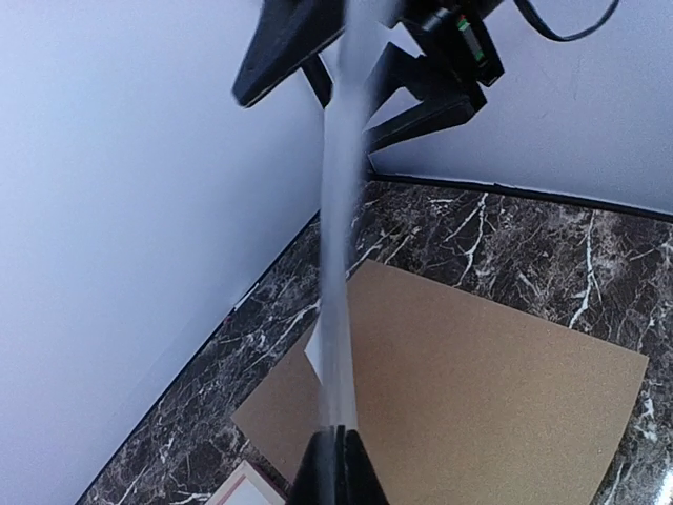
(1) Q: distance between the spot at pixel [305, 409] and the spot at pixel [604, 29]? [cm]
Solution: ~59.0cm.
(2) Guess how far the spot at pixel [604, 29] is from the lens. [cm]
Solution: ~28.2cm.
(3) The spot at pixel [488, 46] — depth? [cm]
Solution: ~13.8cm.
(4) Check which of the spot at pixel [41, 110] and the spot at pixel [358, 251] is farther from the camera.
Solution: The spot at pixel [358, 251].
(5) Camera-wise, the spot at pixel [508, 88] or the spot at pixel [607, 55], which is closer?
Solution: The spot at pixel [607, 55].
